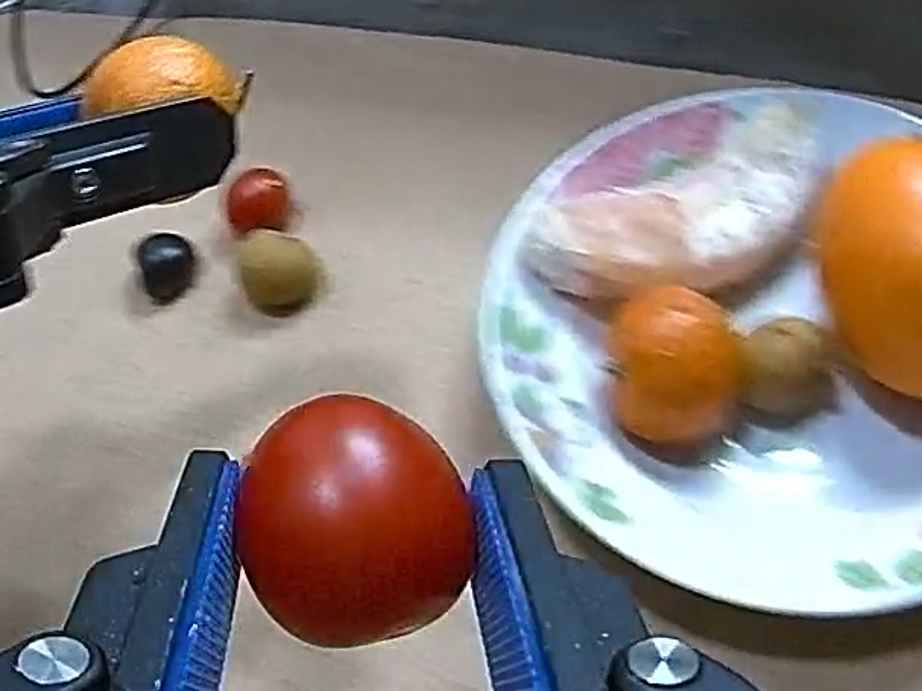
If every pixel's x is replaced by image width minus x, does the dark round fruit located at [166, 257] then sit to the left or right of the large red tomato located at [351, 504]?
Answer:
right
If the camera may only move in a straight line, which of the smaller red tomato located at [258, 202] or the large red tomato located at [351, 504] is the shorter trip to bump?
Answer:
the large red tomato
